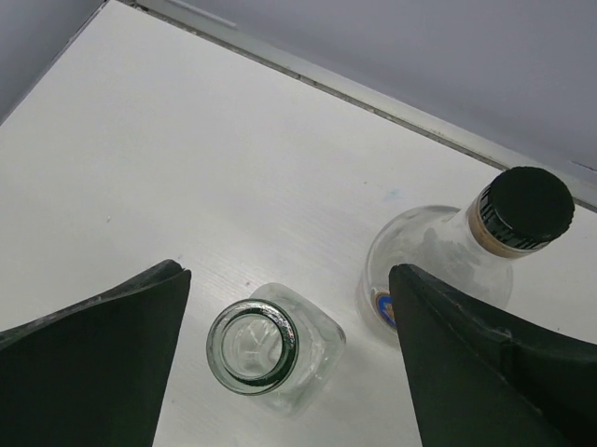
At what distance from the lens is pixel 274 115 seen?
0.446 meters

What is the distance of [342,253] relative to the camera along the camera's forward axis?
39.2 centimetres

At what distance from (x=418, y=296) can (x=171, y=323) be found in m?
0.081

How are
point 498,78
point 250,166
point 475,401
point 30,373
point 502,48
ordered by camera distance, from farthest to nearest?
point 250,166
point 498,78
point 502,48
point 475,401
point 30,373

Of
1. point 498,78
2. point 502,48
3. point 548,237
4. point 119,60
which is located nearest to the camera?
point 548,237

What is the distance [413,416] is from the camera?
344 mm

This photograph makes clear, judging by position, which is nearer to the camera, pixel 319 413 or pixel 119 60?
pixel 319 413

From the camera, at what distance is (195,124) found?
450 mm

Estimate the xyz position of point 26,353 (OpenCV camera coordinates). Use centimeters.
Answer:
(-4.4, 2.1, 6.4)

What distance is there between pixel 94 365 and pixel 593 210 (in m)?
0.454

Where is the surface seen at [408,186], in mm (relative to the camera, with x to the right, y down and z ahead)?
(111, -37, 410)

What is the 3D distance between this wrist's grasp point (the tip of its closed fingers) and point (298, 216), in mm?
259

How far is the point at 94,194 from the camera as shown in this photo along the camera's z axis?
0.431 metres

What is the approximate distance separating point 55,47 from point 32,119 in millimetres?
136

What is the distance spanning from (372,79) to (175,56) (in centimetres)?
23.7

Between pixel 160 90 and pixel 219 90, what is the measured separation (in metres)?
0.071

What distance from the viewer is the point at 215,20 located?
19.86 inches

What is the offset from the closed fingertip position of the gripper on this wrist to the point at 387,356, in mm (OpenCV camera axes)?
(84, 101, 211)

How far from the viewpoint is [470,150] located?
0.427 meters

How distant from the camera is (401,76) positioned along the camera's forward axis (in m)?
0.436

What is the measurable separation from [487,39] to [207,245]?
316mm

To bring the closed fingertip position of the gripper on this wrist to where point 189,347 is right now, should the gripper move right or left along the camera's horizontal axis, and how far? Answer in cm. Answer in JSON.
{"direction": "left", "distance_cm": 9.8}

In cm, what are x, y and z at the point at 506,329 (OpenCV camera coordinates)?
(4.4, 2.2, 8.5)

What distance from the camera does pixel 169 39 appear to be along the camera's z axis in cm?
49.1

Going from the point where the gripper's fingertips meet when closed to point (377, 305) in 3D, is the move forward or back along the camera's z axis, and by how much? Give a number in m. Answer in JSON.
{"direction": "forward", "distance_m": 0.098}

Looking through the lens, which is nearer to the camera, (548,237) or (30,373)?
(30,373)
